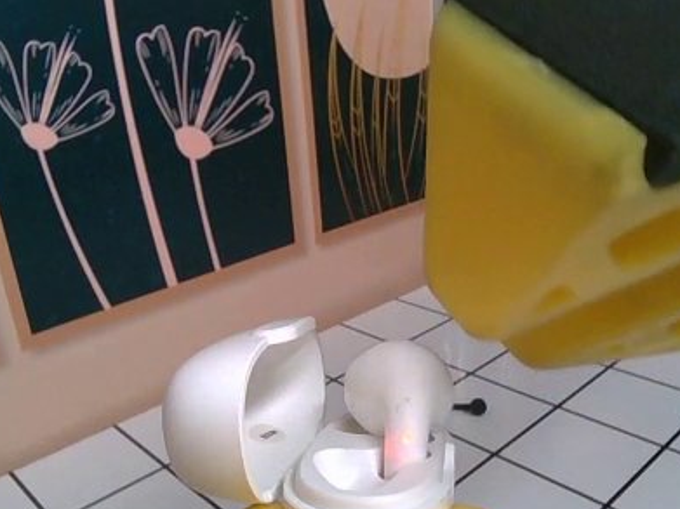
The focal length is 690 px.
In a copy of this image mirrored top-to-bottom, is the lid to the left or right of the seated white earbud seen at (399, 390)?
left
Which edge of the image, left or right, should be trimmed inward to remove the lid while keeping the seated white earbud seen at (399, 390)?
left
